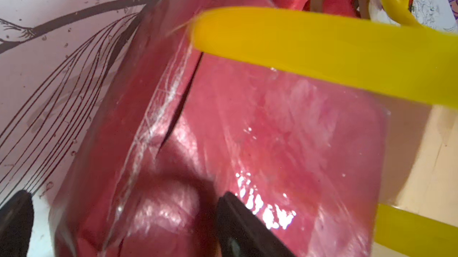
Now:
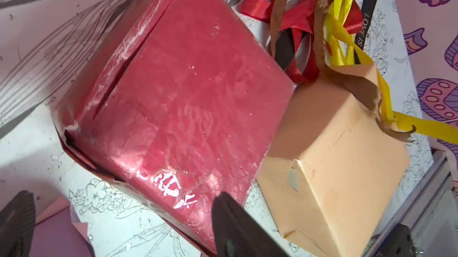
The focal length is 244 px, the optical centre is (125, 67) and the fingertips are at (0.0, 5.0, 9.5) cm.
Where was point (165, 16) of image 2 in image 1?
[204, 62]
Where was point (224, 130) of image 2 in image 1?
[310, 211]
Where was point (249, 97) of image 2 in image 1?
[334, 150]
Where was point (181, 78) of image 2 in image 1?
[235, 148]
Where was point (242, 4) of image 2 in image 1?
[275, 0]
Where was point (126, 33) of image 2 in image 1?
[148, 98]
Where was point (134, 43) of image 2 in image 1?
[165, 115]
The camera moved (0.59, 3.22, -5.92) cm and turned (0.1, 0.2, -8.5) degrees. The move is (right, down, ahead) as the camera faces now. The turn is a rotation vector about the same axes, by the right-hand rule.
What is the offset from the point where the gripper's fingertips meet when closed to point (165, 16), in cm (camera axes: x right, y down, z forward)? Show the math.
Same point in image 1: (204, 62)
Lens distortion: small
Without the rotation = (204, 62) rotated by (-0.1, -0.2, 8.5) degrees = (203, 74)
Parallax in y = 74 − 16 = 58 px
Pixels from centre = 74 − 67 = 7 px
Depth = (focal length × move down − pixels from centre × move ahead) / parallax = (244 × 3.22 − 7 × (-5.92)) / 58 = (785.68 − (-41.44)) / 58 = 827.12 / 58 = 14.3 cm
Right of the camera ≈ 2.4 cm
Down from the camera ≈ -2.8 cm
Offset = (right, down, depth) − fingertips = (2.4, -2.8, 14.3) − (0.0, 5.0, 9.5) = (2.4, -7.8, 4.8) cm
Is that point where the fingertips would close? no
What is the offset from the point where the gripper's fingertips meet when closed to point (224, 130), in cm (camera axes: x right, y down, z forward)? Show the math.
Same point in image 1: (310, 211)
Lens distortion: small
Without the rotation = (310, 211) rotated by (-0.1, -0.2, 8.5) degrees = (286, 237)
Parallax in y = 237 − 130 = 107 px
Pixels from centre = 237 − 67 = 170 px
Depth = (focal length × move down − pixels from centre × move ahead) / parallax = (244 × 3.22 − 170 × (-5.92)) / 107 = (785.68 − (-1006.4)) / 107 = 1792.08 / 107 = 16.7 cm
Right of the camera ≈ 6.8 cm
Down from the camera ≈ 4.1 cm
Offset = (right, down, depth) − fingertips = (6.8, 4.1, 16.7) − (0.0, 5.0, 9.5) = (6.8, -0.9, 7.2) cm
Is that point where the fingertips would close? no
